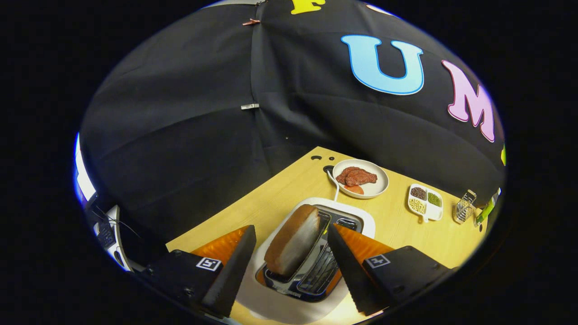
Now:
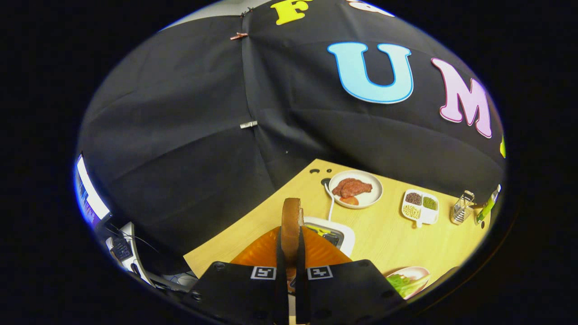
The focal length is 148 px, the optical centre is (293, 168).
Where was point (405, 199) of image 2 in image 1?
[411, 193]
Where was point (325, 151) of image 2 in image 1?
[327, 139]
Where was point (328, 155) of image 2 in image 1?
[330, 144]
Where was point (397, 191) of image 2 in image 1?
[401, 184]
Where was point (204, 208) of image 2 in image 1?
[195, 192]
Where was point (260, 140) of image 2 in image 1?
[260, 123]
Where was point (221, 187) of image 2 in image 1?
[215, 171]
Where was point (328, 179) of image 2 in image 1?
[330, 167]
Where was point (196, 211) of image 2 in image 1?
[186, 195]
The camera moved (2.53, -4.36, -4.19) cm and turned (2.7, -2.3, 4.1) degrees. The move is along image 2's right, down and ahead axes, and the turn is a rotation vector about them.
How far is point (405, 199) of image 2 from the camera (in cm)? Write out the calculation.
In image 1: (411, 193)
Lens distortion: too large to triangulate
Estimated depth ≈ 41.5 cm
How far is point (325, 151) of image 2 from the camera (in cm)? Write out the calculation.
In image 1: (327, 139)
Lens distortion: small
With the camera's turn undone = (327, 139) rotated by (-2.7, 2.3, -4.1) degrees = (331, 143)
Parallax in y = 143 - 151 = -8 px, too small to triangulate
Estimated depth ≈ 74.9 cm
